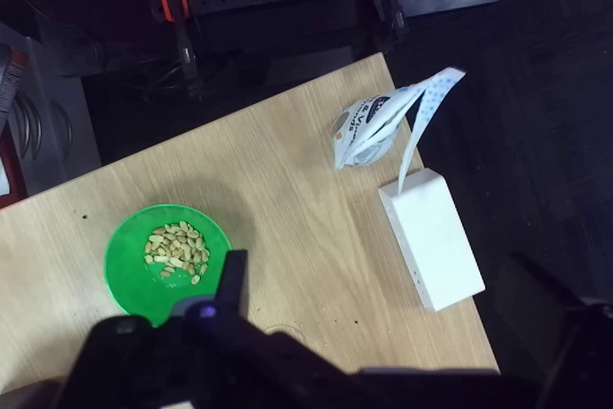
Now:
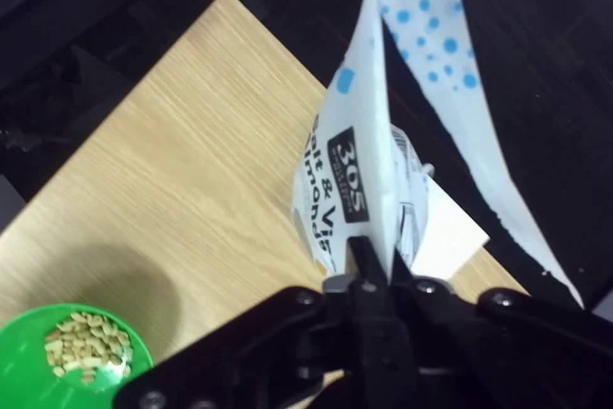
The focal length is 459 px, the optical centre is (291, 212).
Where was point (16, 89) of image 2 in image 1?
[221, 55]
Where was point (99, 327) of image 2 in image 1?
[194, 239]
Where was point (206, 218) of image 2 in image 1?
[300, 196]
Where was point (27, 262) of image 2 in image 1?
[165, 172]
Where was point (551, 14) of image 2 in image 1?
[566, 166]
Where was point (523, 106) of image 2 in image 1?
[519, 227]
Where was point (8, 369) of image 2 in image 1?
[125, 240]
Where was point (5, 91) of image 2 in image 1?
[216, 54]
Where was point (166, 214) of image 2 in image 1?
[275, 181]
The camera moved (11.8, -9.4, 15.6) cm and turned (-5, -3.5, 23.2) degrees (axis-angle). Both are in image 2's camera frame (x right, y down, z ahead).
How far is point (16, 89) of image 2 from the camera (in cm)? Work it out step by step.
Match in image 1: (221, 55)
Lens distortion: small
Without the rotation = (221, 55) rotated by (5, 3.5, -23.2) degrees = (182, 48)
Parallax in x = 182 - 16 = 166 px
Pixels from centre = 182 - 291 = -109 px
Depth = (focal length · move right - pixels from centre · move ahead) / parallax = (459 · 11.8 - (-109) · 15.6) / 166 = (5416.2 - (-1700.4)) / 166 = 7116.6 / 166 = 42.9 cm
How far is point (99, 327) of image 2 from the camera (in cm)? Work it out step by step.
Match in image 1: (194, 239)
Lens distortion: small
Without the rotation = (194, 239) rotated by (5, 3.5, -23.2) degrees = (233, 230)
Parallax in x = 233 - 99 = 134 px
Pixels from centre = 233 - 291 = -58 px
Depth = (focal length · move right - pixels from centre · move ahead) / parallax = (459 · 11.8 - (-58) · 15.6) / 134 = (5416.2 - (-904.8)) / 134 = 6321 / 134 = 47.2 cm
